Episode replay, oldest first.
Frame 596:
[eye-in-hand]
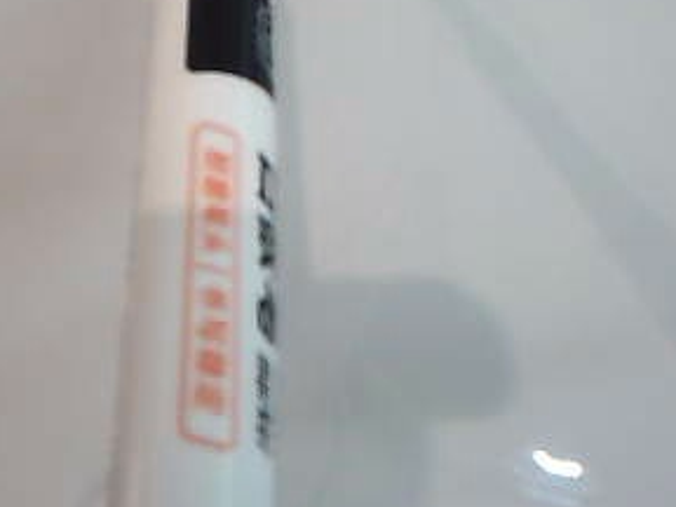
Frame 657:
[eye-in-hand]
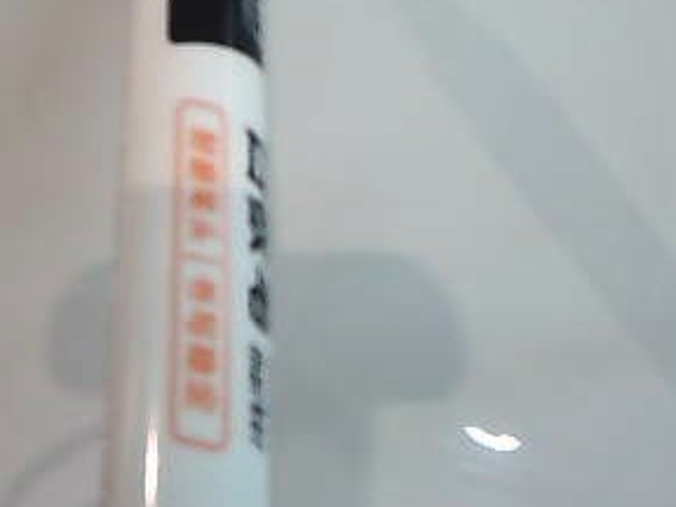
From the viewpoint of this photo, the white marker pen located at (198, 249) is 4 inches away.
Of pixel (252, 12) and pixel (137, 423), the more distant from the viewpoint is pixel (252, 12).
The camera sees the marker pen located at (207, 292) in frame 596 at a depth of 4 inches.
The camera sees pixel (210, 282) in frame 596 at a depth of 4 inches.
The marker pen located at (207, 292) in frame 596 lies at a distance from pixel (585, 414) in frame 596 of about 7 inches.
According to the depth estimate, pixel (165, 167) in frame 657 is 4 inches from the camera.
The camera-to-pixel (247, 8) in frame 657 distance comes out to 5 inches.
